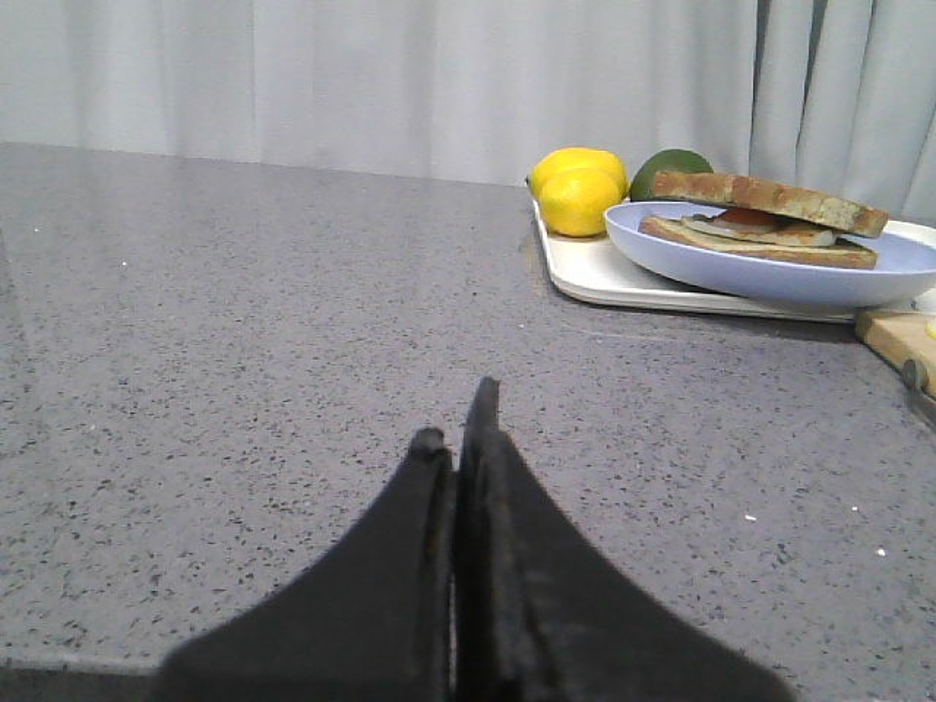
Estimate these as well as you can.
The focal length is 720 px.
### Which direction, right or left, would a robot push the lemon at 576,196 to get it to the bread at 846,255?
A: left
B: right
B

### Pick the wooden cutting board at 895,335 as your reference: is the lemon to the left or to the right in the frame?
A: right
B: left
B

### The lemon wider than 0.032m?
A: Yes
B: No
A

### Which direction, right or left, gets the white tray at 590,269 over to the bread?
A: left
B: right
B

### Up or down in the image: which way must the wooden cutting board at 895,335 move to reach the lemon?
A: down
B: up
B

